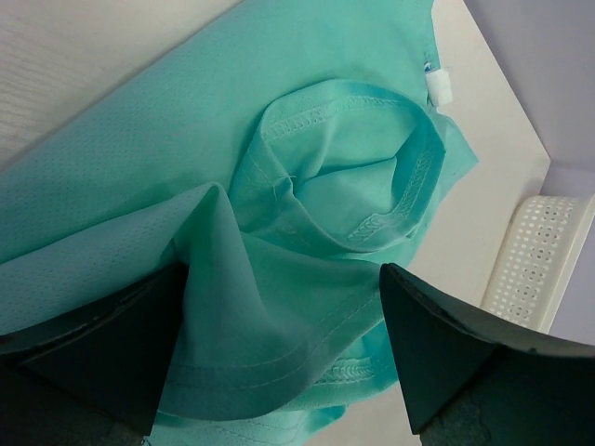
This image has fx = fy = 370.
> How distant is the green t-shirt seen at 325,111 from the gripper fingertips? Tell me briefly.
The green t-shirt seen at 325,111 lies roughly 2.7 inches from the fingertips.
